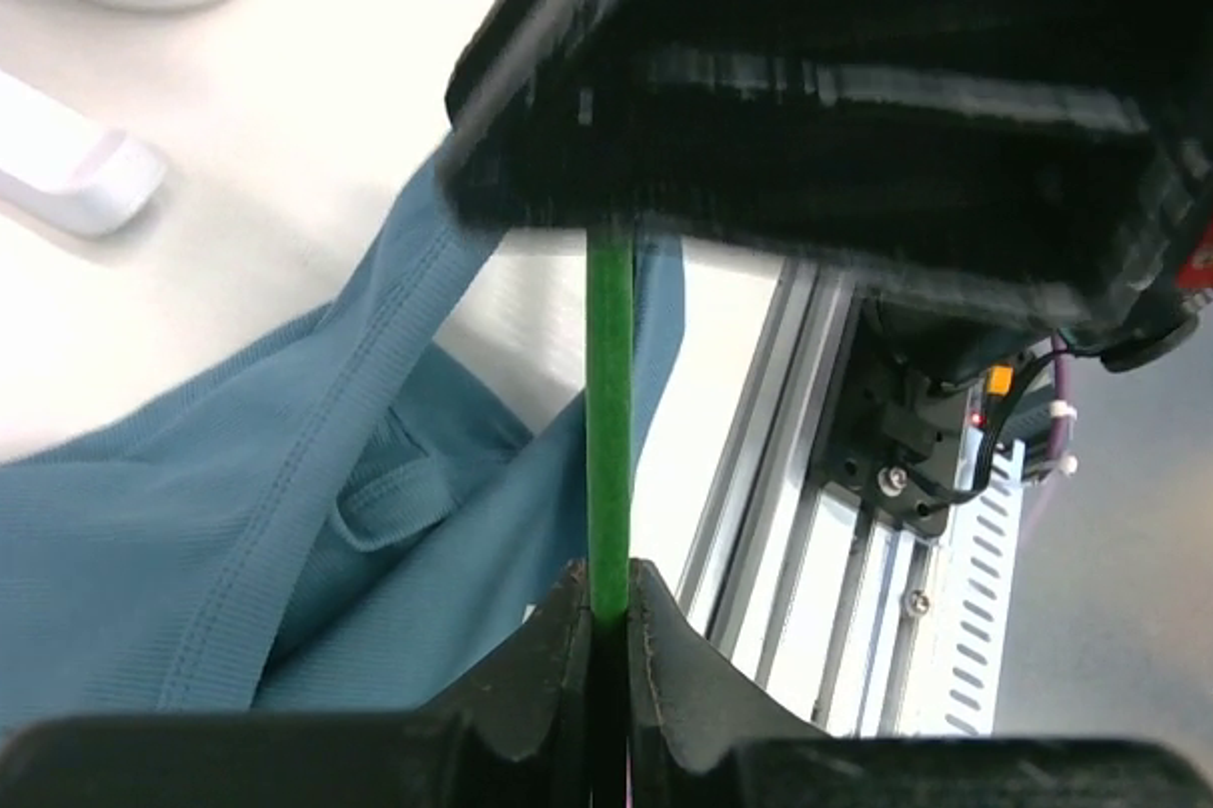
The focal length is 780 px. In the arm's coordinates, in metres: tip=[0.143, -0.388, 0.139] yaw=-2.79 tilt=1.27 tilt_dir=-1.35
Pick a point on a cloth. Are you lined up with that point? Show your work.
Cloth: at (325, 489)
Where the gripper would land if lowered vertically: (466, 667)
Offset right in the picture ~ -0.052 m
Offset up in the picture ~ 0.034 m
Picture right, in the arm's axes = (cos(yaw), sin(yaw)) = (cos(-2.79), sin(-2.79)) = (-0.939, -0.344)
Picture up, in the arm's axes = (-sin(yaw), cos(yaw)) = (0.344, -0.939)
Move = offset right * picture right + offset up * picture up = -0.052 * (-0.939, -0.344) + 0.034 * (0.344, -0.939) = (0.061, -0.014) m
Target = tip + move = (0.143, -0.388) + (0.061, -0.014) = (0.204, -0.402) m
Length of the move = sqrt(0.061**2 + (-0.014)**2) = 0.063 m
Lined up (within 0.02 m)? 0.063 >= 0.02, so no
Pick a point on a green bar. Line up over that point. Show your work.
Green bar: at (609, 259)
Where the gripper would land if lowered vertically: (466, 667)
Offset right in the picture ~ -0.022 m (measured parallel to the ground, though from here the point appears right of the landing spot)
Offset up in the picture ~ 0.029 m
Picture right, in the arm's axes = (cos(yaw), sin(yaw)) = (cos(-2.79), sin(-2.79)) = (-0.939, -0.344)
Picture up, in the arm's axes = (-sin(yaw), cos(yaw)) = (0.344, -0.939)
Move = offset right * picture right + offset up * picture up = -0.022 * (-0.939, -0.344) + 0.029 * (0.344, -0.939) = (0.031, -0.020) m
Target = tip + move = (0.143, -0.388) + (0.031, -0.020) = (0.174, -0.408) m
Length of the move = sqrt(0.031**2 + (-0.020)**2) = 0.037 m
Lined up before the move (within 0.02 m)? 0.037 >= 0.02, so no
